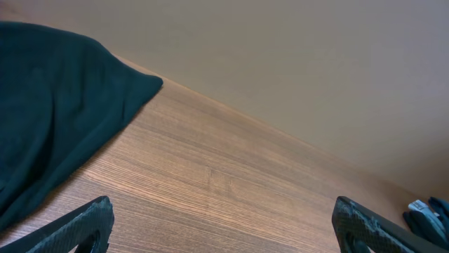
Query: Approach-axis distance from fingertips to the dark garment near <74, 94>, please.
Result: 25.5 centimetres or so.
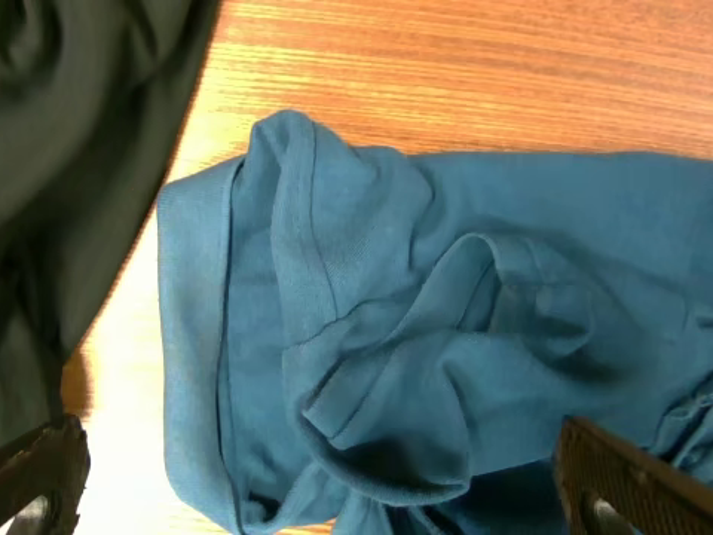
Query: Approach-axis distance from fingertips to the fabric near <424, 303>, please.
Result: 13.7 centimetres or so.
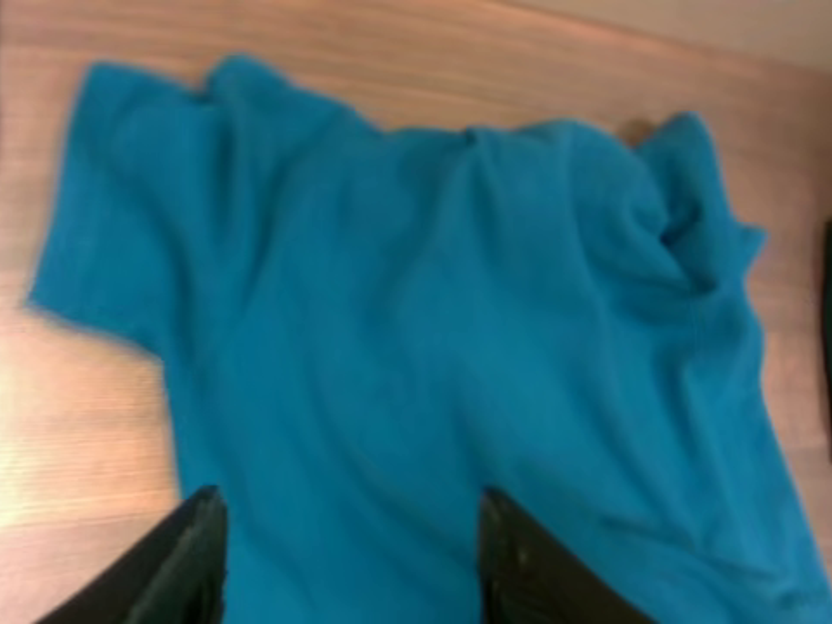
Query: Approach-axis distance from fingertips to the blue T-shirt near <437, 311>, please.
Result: 27.6 centimetres or so.
